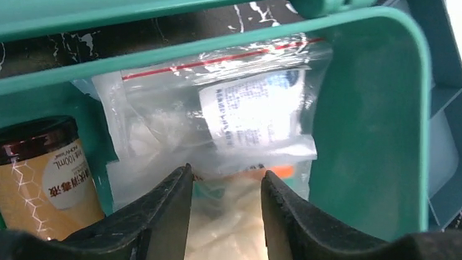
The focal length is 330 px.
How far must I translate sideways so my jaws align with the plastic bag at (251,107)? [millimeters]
11 millimeters to the right
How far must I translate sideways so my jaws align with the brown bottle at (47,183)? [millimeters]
79 millimeters to the left
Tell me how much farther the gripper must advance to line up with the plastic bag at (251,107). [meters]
0.015 meters
